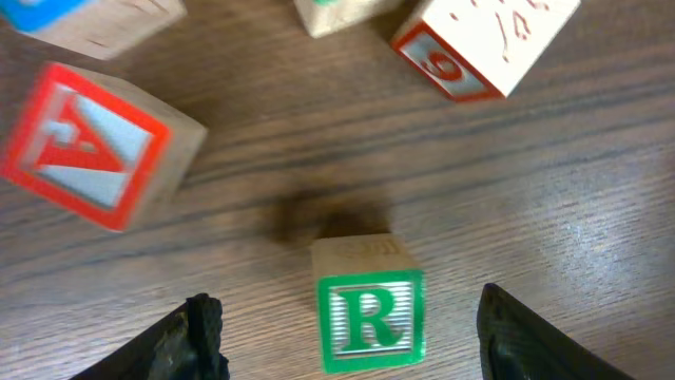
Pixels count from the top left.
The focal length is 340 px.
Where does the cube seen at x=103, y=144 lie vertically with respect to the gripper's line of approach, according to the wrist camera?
46 millimeters up.

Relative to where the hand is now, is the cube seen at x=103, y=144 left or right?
Left.

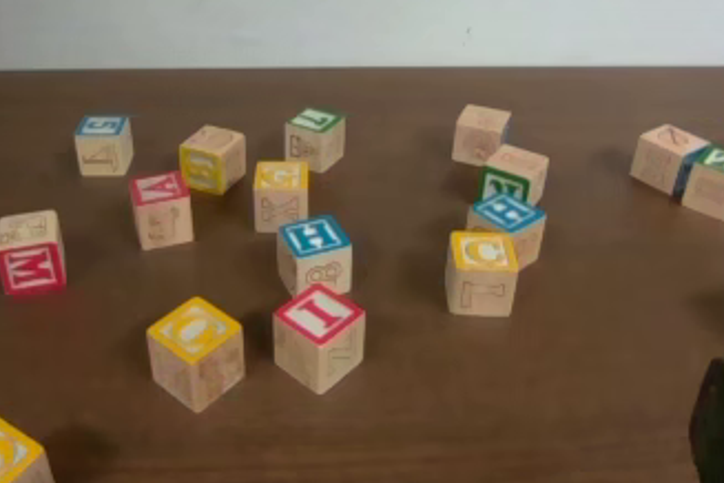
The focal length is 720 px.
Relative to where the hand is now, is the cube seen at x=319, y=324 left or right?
Right.

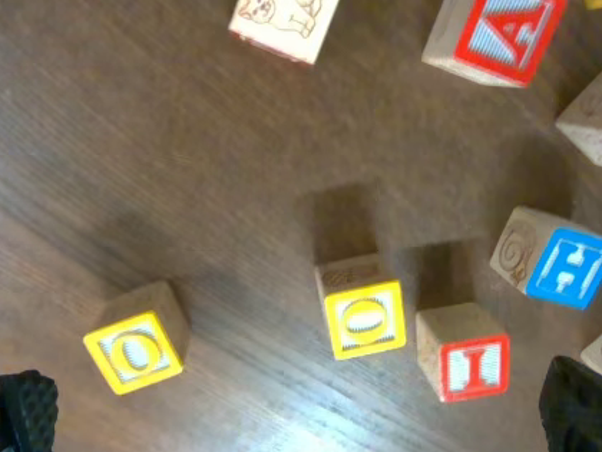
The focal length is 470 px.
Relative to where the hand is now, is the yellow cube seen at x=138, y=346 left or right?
Left.

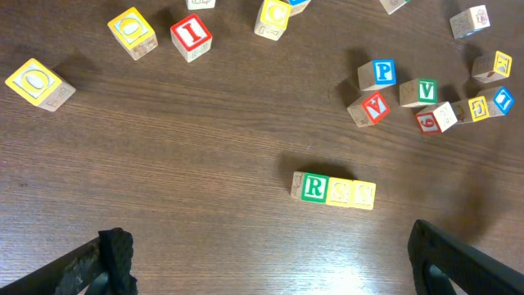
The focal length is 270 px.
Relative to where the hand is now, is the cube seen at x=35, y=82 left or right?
Left.

